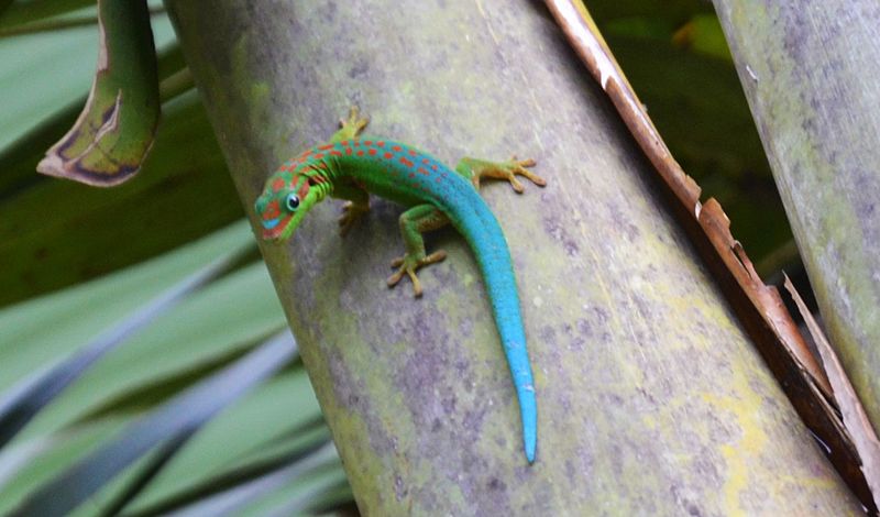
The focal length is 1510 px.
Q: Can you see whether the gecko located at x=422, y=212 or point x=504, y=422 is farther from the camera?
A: the gecko located at x=422, y=212
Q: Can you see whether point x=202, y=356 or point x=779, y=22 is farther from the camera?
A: point x=202, y=356
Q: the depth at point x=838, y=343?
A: about 30.5 cm
